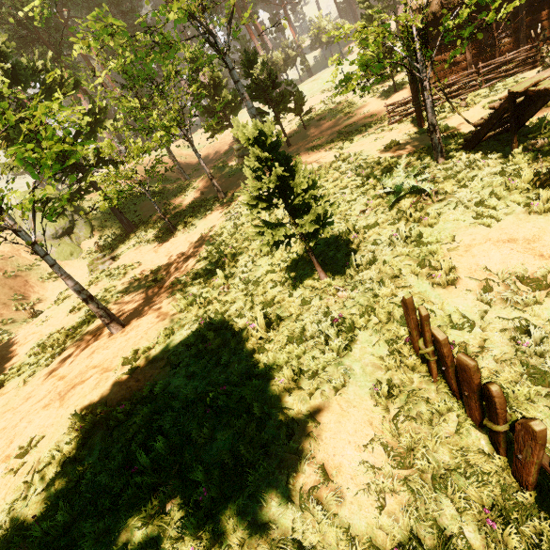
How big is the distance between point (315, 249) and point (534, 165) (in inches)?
198

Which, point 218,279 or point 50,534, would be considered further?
point 218,279

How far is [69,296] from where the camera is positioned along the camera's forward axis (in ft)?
44.1

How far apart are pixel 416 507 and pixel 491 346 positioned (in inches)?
92.3

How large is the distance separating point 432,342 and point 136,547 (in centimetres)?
429

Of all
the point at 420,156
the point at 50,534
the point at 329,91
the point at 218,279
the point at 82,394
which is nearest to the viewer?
the point at 50,534

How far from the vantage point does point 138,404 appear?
5343 millimetres

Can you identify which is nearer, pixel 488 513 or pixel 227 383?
pixel 488 513

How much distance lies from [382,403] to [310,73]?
6209cm

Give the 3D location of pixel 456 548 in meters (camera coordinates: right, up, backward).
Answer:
(1.77, -2.67, -3.00)

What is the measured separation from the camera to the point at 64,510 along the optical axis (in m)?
4.28

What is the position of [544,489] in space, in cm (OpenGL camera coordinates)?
(269, -213, -302)

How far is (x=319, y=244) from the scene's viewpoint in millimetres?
8164

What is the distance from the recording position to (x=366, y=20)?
24985 mm

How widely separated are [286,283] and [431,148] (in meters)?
7.49

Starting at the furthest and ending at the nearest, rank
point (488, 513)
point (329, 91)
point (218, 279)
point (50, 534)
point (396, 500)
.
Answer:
point (329, 91) → point (218, 279) → point (50, 534) → point (396, 500) → point (488, 513)

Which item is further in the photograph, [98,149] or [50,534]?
[98,149]

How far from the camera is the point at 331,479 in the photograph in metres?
3.66

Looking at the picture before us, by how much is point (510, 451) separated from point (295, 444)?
2.44 metres

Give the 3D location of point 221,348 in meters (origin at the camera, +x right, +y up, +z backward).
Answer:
(-1.07, -1.47, -6.12)

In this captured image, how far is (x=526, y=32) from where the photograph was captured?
12.7 metres

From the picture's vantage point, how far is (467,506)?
312cm

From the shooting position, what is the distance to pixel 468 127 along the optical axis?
34.3ft
